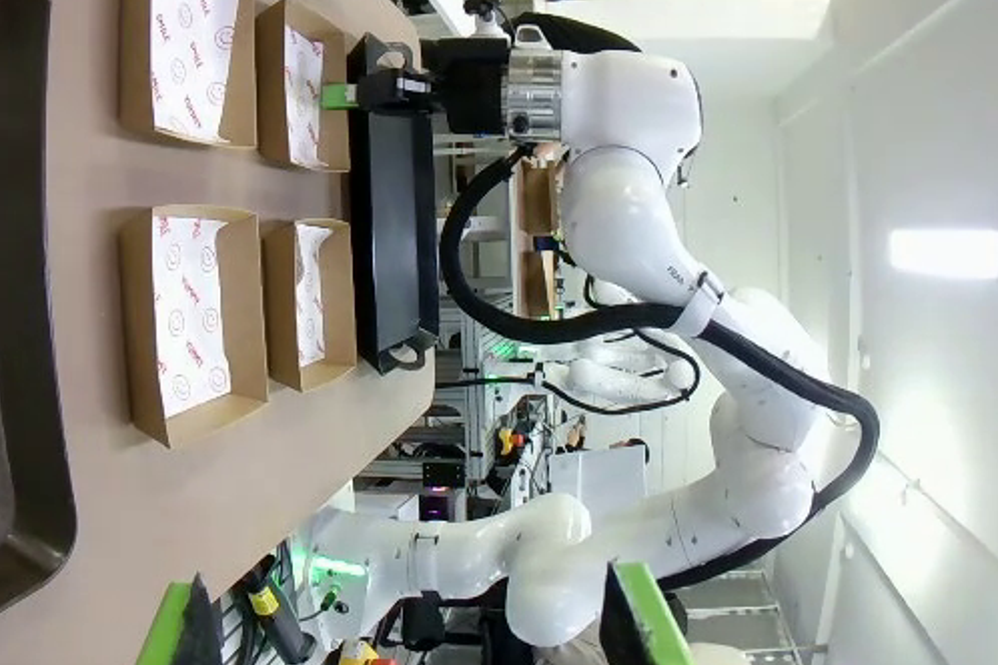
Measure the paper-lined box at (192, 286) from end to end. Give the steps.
Actual size: about 15.5 cm
Endpoints: (188, 204), (201, 436)
Size in pixels = sqrt((201 - 188)^2 + (436 - 204)^2) = 232 px
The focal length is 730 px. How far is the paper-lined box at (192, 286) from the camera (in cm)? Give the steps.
Depth = focal length * actual size / size in pixels = 730 * 15.5 / 232 = 48.8 cm
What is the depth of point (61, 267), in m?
0.363
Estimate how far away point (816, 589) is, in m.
4.024
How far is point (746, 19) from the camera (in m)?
3.596
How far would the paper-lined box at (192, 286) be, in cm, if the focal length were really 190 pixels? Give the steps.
Depth = focal length * actual size / size in pixels = 190 * 15.5 / 232 = 12.7 cm
